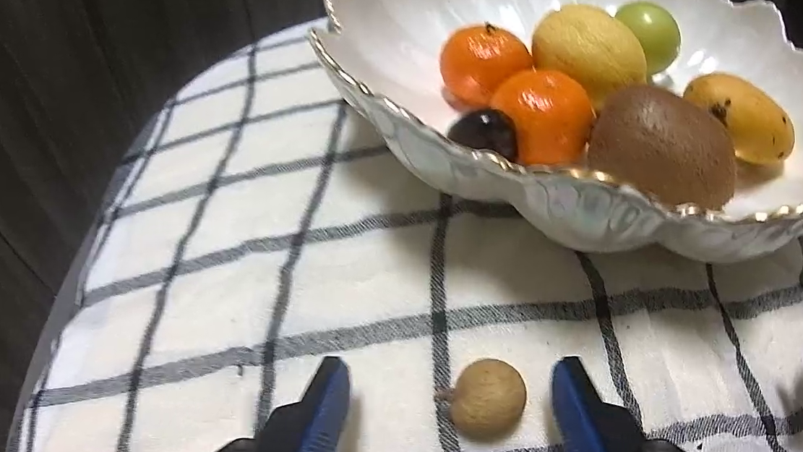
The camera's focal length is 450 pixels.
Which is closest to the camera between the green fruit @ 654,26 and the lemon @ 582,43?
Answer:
the lemon
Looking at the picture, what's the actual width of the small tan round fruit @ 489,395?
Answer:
roughly 21 mm
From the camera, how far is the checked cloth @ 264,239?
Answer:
roughly 179 mm
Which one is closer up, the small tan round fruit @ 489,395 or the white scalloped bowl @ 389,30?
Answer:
the small tan round fruit
